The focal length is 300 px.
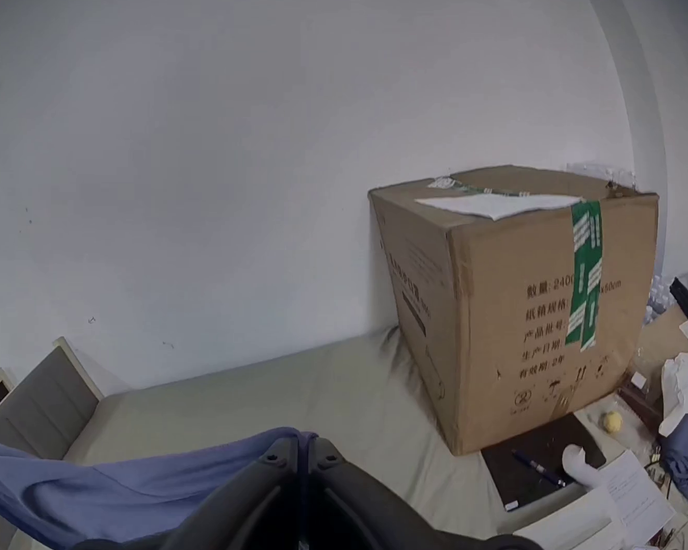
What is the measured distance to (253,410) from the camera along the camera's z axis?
2.694ft

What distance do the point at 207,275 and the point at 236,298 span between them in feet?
0.445

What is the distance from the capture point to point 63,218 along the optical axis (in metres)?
0.809

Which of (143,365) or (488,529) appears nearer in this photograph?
(488,529)

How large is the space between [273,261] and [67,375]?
45.31 inches

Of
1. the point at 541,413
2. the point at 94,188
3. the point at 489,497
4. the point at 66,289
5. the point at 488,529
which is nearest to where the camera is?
the point at 488,529

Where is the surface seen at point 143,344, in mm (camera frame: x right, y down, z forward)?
(-850, 279, 1034)

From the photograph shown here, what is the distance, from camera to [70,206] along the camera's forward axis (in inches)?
31.62

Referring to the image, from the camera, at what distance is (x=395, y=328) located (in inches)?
42.47

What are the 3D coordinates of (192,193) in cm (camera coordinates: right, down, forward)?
(-48.9, -28.6, 87.8)

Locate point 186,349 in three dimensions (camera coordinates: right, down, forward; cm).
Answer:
(-64.3, 29.6, 106.4)

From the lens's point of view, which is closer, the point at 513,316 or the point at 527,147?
the point at 513,316

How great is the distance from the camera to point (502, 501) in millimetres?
411

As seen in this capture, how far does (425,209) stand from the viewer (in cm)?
52.0

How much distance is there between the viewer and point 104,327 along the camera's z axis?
98.4cm

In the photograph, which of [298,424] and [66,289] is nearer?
[298,424]

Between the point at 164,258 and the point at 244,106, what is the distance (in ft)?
1.956

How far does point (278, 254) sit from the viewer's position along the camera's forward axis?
0.983 meters

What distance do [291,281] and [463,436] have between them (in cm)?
72.8

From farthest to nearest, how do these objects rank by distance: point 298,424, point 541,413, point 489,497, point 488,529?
point 298,424, point 541,413, point 489,497, point 488,529

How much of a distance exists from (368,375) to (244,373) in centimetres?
48.2

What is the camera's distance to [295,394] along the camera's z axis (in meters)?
0.857

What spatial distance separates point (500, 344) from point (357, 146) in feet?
2.351
